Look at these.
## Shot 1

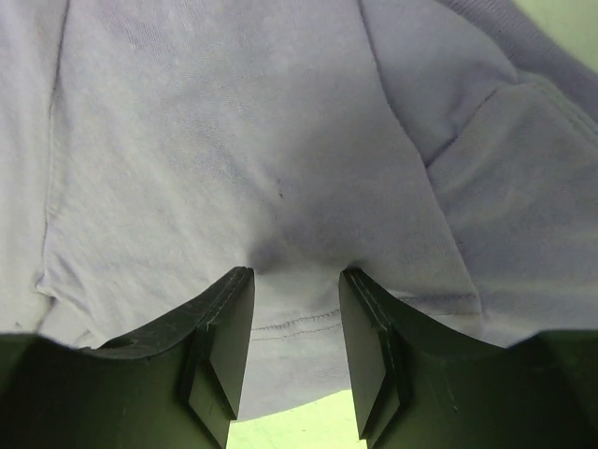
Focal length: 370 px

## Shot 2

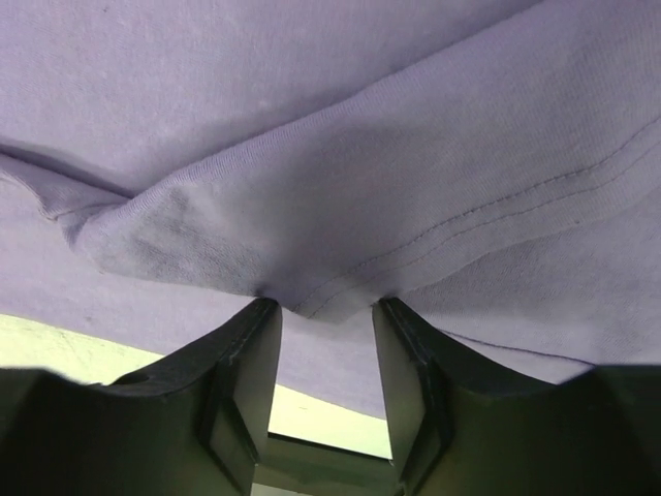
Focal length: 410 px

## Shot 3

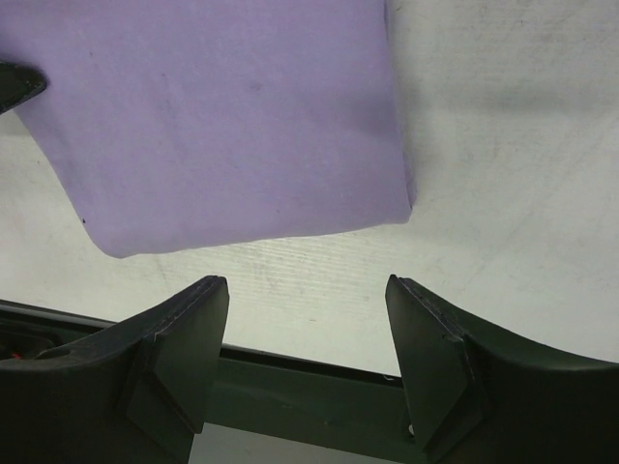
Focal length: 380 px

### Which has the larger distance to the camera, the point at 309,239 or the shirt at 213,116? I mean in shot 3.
The point at 309,239

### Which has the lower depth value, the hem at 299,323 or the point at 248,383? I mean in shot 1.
The hem at 299,323

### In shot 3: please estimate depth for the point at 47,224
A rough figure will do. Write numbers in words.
Thirty-four centimetres

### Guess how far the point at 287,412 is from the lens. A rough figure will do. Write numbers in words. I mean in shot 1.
Twenty-three centimetres

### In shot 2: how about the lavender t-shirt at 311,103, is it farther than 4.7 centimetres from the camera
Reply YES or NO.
YES

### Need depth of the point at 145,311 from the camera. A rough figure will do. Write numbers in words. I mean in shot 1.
Twenty centimetres

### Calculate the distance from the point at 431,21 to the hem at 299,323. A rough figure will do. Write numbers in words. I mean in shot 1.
Thirteen centimetres

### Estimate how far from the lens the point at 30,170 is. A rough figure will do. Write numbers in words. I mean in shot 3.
Thirty-one centimetres

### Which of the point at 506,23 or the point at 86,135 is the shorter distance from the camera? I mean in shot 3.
The point at 506,23

